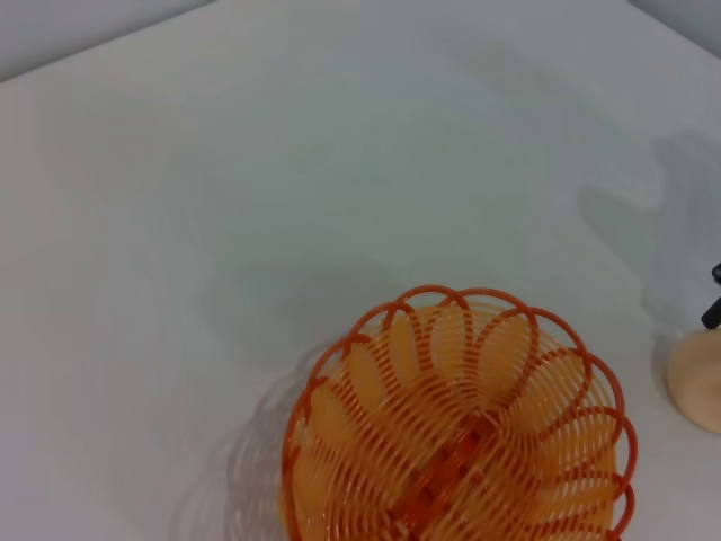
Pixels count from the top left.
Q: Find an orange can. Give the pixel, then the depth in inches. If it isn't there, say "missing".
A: missing
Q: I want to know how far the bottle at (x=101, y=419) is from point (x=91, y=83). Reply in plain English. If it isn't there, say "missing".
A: missing
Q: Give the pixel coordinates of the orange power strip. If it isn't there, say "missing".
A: missing
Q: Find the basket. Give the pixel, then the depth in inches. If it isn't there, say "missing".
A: (x=455, y=435), 12 in
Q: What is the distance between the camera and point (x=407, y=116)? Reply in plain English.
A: The picture puts point (x=407, y=116) at a depth of 19 in.
